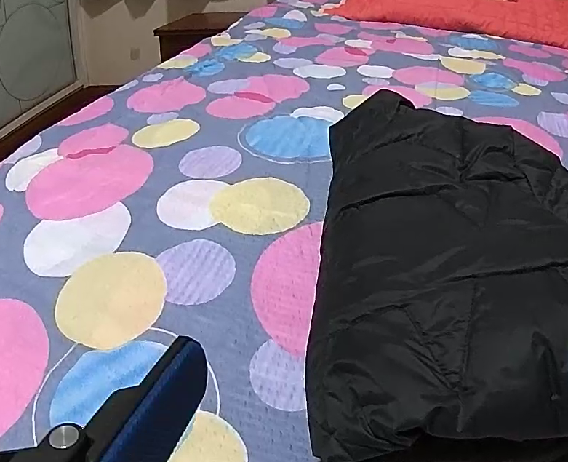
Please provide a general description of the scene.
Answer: The photograph shows a bed covered with a grey sheet bearing multicoloured circles, with a black quilted garment lying on the right. A red item rests at the far end of the bed, and a wooden piece of furniture stands in the background. Part of a dark gripper is visible at the lower left.
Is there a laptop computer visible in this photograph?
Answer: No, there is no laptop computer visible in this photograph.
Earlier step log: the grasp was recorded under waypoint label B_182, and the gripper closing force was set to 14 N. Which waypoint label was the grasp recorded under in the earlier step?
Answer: The grasp was recorded under waypoint label B_182.
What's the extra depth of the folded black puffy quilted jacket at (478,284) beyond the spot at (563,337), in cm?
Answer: 3.9 cm
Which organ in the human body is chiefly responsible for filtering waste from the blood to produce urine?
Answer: The kidney is chiefly responsible for filtering waste from the blood to produce urine.
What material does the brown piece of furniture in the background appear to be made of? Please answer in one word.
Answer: Wood
